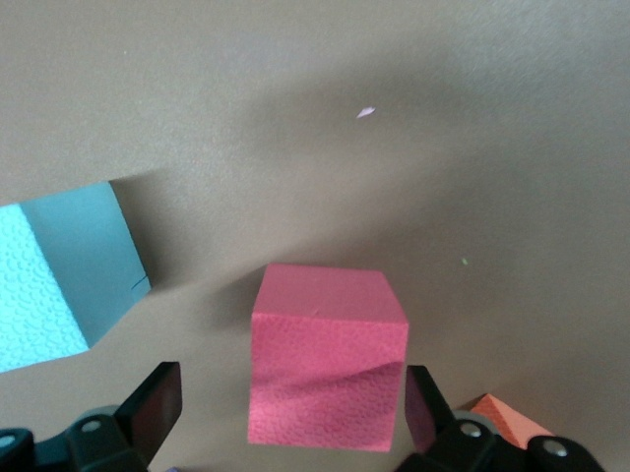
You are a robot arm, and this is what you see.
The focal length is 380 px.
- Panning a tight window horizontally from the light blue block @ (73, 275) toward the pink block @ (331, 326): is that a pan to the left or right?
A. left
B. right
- B. right
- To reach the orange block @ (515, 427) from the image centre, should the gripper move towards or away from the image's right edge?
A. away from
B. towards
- B. towards
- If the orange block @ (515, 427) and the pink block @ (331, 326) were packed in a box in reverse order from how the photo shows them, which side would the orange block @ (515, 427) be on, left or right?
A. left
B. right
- A. left
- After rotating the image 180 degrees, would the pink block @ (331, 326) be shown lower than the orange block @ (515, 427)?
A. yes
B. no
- A. yes
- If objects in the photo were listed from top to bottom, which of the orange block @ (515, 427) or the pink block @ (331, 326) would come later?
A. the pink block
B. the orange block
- B. the orange block
